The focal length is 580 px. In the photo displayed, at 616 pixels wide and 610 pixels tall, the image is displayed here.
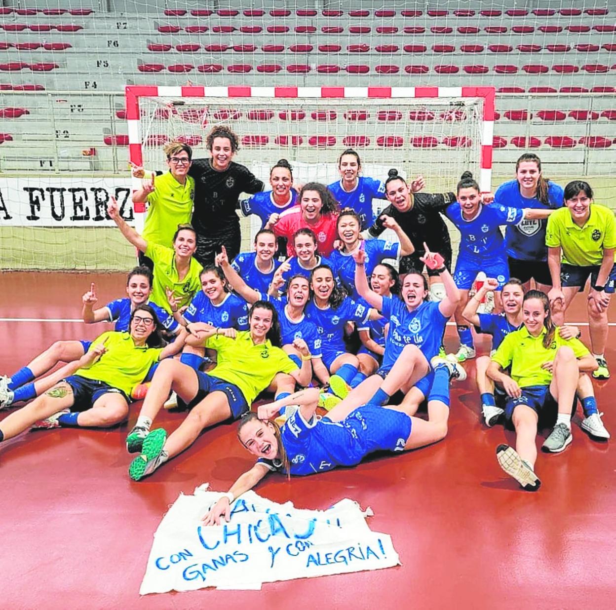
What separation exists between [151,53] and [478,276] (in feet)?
31.1

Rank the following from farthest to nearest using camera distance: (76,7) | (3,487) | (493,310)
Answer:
(76,7) > (493,310) > (3,487)

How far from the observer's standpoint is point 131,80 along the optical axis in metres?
11.1

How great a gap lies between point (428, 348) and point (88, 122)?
801cm

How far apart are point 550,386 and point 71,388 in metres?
2.85

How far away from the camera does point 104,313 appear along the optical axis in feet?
14.1

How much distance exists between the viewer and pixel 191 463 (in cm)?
317

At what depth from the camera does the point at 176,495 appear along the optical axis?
9.30 feet

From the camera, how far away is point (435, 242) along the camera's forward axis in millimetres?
4773

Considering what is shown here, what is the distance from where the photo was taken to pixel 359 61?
36.6ft

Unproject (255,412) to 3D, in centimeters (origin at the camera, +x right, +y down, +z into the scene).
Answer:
(-24, 49, 264)

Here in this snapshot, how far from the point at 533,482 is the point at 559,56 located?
10.4 metres

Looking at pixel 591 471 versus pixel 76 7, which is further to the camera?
pixel 76 7

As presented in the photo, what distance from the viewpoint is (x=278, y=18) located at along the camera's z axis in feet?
37.9

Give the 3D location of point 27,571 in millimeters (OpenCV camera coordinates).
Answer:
(-1107, 1050, 2283)

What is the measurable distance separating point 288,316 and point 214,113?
460 centimetres

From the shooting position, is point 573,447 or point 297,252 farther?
point 297,252

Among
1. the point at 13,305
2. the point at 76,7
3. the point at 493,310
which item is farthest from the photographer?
the point at 76,7

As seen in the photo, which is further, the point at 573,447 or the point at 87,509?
the point at 573,447

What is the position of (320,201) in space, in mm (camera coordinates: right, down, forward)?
(95, -783, 4363)

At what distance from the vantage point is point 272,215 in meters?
4.54

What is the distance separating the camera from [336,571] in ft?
7.41

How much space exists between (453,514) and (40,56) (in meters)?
12.2
